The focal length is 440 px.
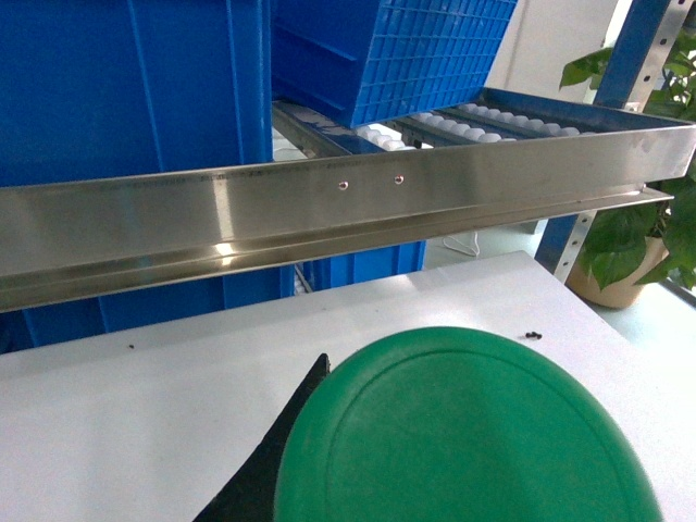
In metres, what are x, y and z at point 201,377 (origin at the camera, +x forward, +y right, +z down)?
(0.405, -0.142, 0.105)

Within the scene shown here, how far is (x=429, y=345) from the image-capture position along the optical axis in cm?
8.6

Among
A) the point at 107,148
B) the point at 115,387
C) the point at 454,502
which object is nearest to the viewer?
the point at 454,502

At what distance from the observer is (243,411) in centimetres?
38.0

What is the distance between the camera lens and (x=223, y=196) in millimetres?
360

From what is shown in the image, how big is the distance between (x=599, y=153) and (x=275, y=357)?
447 millimetres

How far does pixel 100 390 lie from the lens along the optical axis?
386mm

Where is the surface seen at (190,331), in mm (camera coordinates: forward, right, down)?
(449, -169, 68)

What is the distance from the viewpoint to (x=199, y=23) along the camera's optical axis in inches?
12.40

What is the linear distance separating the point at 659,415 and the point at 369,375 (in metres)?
0.449

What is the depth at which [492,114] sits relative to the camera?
0.795m

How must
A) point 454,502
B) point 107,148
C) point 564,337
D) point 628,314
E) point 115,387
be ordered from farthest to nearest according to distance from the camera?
point 628,314, point 564,337, point 115,387, point 107,148, point 454,502

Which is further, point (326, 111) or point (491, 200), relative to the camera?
point (326, 111)

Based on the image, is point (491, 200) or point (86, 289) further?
point (491, 200)

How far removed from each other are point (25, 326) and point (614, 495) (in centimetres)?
80.8

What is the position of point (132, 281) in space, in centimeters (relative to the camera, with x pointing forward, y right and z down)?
(37.1, -19.0, 1.4)

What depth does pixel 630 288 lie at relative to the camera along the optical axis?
1503mm

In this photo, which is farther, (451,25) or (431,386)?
(451,25)

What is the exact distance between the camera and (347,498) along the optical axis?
7.1cm

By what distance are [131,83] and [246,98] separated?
84 mm

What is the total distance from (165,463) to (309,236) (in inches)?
9.01

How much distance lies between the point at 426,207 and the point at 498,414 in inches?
15.59

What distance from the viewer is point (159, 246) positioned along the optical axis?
0.363 meters
